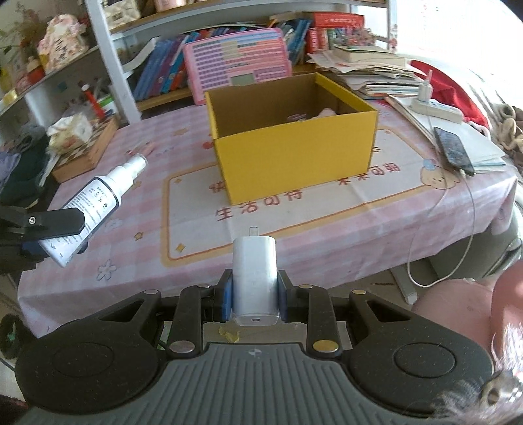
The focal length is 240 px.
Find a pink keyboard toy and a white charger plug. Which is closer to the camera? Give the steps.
Pink keyboard toy: at (236, 64), depth ≈ 64.5 cm
White charger plug: at (254, 278), depth ≈ 12.3 cm
Depths: 12.3 < 64.5
Closer: white charger plug
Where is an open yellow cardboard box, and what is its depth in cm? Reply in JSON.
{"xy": [294, 153], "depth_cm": 32.4}
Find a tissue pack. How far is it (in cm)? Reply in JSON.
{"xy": [70, 132], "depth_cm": 50.7}
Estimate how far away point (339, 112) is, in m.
0.40
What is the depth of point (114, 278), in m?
0.31
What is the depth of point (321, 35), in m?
0.68
